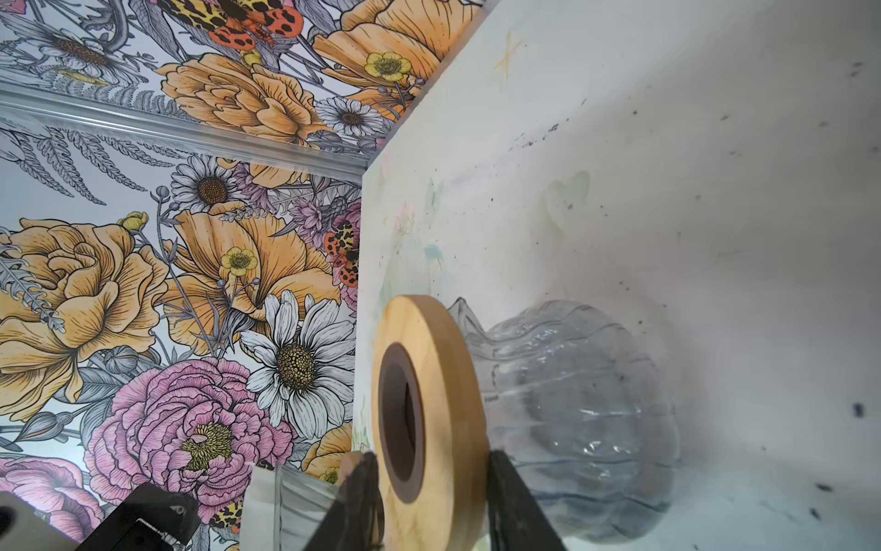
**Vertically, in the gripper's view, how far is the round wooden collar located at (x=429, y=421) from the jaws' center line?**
Up by 0.5cm.

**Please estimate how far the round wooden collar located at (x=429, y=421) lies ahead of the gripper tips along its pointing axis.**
Roughly 1.2cm.

